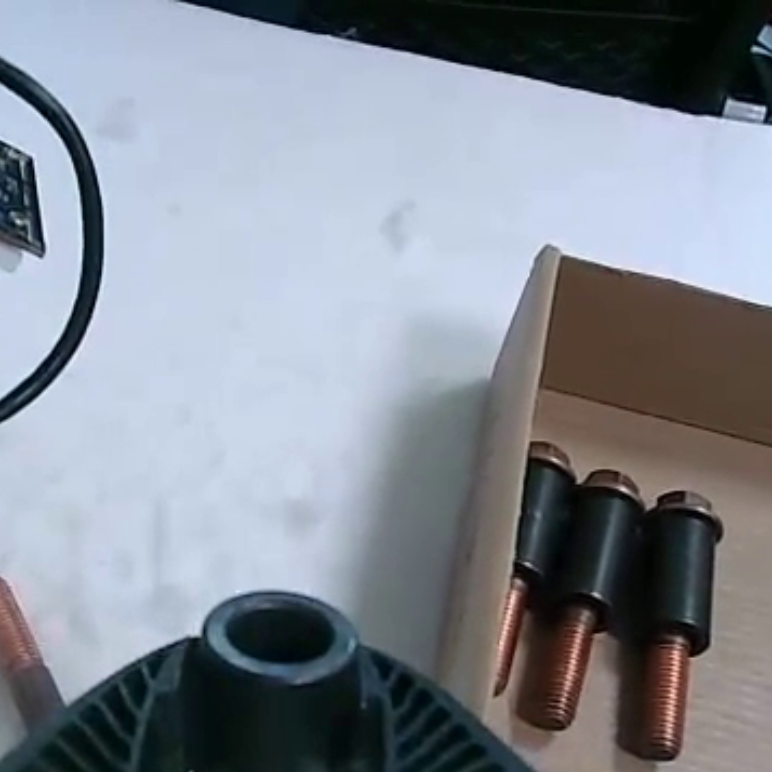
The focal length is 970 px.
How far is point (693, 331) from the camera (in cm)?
27.4
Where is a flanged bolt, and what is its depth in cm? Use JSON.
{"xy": [684, 535], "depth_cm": 25.1}
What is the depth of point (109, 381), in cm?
28.8
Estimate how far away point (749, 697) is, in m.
0.24
